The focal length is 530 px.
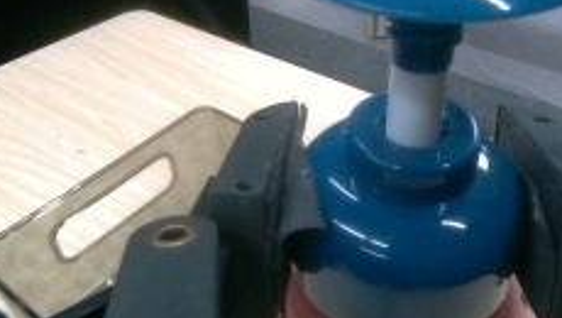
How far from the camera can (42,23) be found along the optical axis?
1186 mm

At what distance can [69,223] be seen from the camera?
0.40 m

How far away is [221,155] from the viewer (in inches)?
14.84

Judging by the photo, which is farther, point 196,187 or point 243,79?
point 243,79

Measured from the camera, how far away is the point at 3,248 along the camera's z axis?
288mm

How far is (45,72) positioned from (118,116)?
122 millimetres

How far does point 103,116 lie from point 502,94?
1363 mm

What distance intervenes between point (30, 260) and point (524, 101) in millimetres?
1532

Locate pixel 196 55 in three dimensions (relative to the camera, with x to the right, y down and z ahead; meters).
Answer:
(-0.087, -0.110, 0.566)

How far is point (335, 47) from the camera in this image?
1815 mm

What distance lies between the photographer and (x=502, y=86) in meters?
1.59

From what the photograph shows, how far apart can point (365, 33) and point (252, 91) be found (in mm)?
1470

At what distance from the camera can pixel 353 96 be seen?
488mm

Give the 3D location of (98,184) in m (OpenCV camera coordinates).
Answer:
(-0.101, 0.014, 0.318)

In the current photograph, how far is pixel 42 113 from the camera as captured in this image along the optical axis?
50.2 centimetres

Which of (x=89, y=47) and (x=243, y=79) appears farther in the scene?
(x=89, y=47)

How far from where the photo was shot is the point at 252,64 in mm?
542

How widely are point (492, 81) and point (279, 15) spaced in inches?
33.43

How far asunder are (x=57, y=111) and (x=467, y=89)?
1353mm

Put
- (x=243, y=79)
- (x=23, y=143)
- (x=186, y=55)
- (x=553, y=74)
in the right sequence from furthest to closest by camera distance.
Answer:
(x=553, y=74) → (x=186, y=55) → (x=243, y=79) → (x=23, y=143)

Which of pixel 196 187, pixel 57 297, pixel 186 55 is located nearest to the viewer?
pixel 57 297

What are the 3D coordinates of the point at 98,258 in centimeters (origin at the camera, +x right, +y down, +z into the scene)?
(-10.8, 5.8, 34.3)

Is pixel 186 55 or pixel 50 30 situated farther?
pixel 50 30
